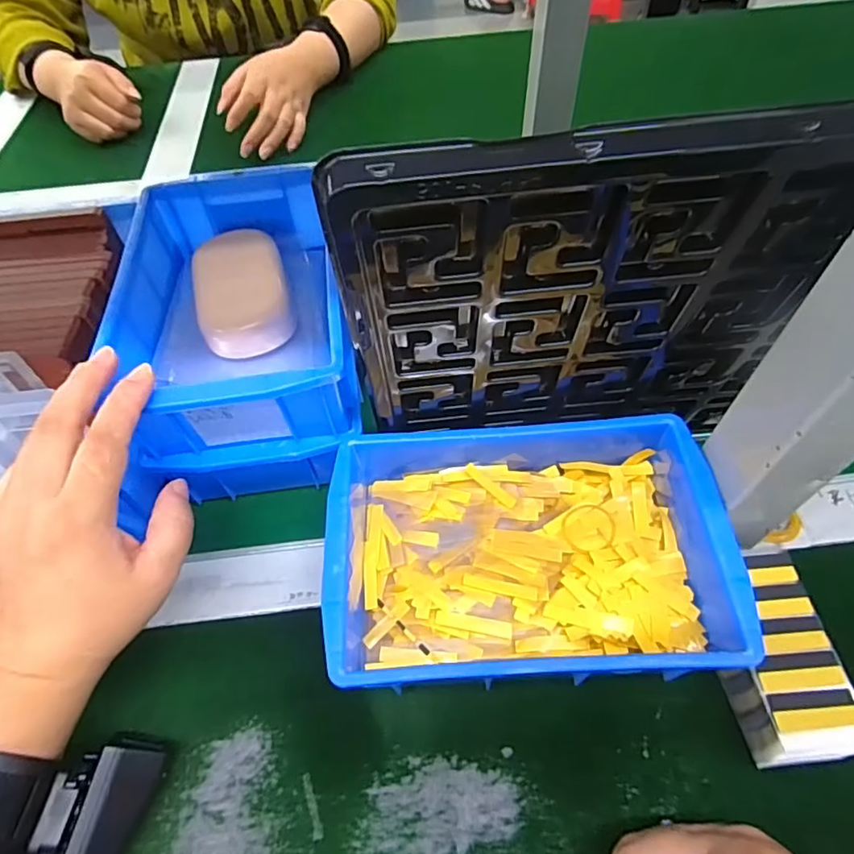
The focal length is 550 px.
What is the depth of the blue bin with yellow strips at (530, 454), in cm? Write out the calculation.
Opposite edges: (320, 595), (746, 563)
Actual size ≈ 23.8 cm
Apparent size = √((746 − 320)² + (595 − 563)²) = 427 px
Depth = focal length × actual size ÷ apparent size = 550 × 23.8 ÷ 427 = 30.7 cm
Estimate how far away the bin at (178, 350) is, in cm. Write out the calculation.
Opposite edges: (229, 172), (227, 446)
Actual size ≈ 17.3 cm
Apparent size = √((229 − 227)² + (446 − 172)²) = 274 px
Depth = focal length × actual size ÷ apparent size = 550 × 17.3 ÷ 274 = 34.7 cm
